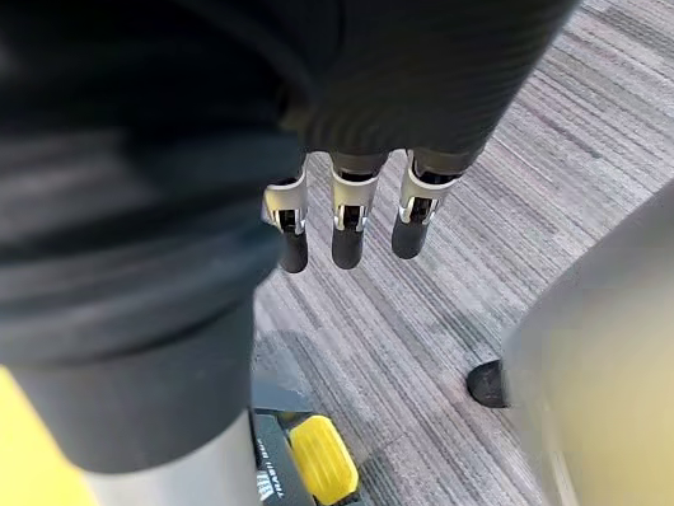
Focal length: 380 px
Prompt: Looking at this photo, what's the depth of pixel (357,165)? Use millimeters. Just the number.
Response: 123

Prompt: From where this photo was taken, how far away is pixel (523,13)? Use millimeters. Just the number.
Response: 60

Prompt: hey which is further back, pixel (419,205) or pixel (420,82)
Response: pixel (419,205)

